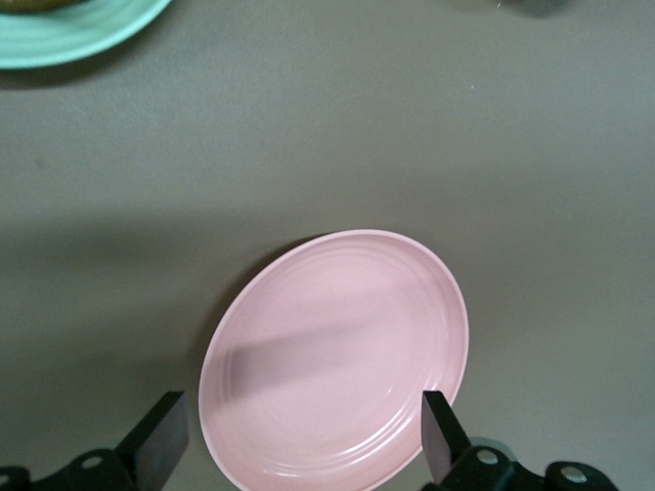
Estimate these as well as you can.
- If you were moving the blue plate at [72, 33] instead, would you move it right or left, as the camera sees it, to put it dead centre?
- Right.
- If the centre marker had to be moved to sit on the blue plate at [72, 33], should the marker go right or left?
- Left.
